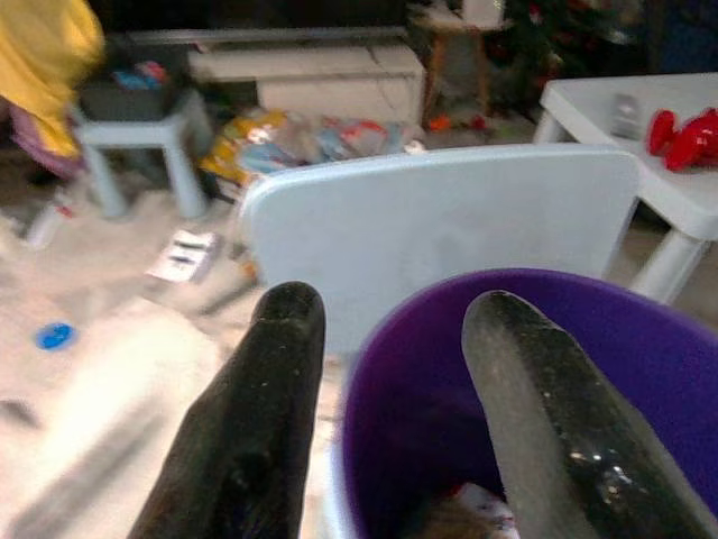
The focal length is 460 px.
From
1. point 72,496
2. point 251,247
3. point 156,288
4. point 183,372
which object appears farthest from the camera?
point 156,288

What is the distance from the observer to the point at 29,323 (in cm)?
102.2

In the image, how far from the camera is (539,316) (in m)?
0.084

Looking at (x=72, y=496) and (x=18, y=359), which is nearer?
(x=72, y=496)

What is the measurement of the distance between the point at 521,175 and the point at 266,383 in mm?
365

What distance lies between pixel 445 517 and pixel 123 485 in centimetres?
60.7

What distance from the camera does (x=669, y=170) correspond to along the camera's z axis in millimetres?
698

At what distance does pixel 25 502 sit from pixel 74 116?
2.859ft

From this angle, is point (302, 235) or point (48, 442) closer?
point (302, 235)

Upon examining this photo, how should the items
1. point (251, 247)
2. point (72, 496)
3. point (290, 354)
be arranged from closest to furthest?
point (290, 354) → point (251, 247) → point (72, 496)

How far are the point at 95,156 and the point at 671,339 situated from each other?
1.311 m

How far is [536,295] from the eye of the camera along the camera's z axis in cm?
34.2

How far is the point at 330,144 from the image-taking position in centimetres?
129.3

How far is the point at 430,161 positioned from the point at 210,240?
992 millimetres

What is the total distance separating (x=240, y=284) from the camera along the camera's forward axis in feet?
3.686

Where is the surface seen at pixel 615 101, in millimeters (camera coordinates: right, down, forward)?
(481, -330, 858)

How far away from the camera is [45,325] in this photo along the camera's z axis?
1.021 meters

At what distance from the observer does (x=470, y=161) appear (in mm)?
368

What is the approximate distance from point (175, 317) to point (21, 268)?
0.466 meters

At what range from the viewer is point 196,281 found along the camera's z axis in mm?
1131

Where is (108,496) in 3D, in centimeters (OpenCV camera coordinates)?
(-43.3, 37.7, 77.1)

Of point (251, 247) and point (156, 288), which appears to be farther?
point (156, 288)

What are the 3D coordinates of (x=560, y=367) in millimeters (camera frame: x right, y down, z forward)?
(30, 14, 68)
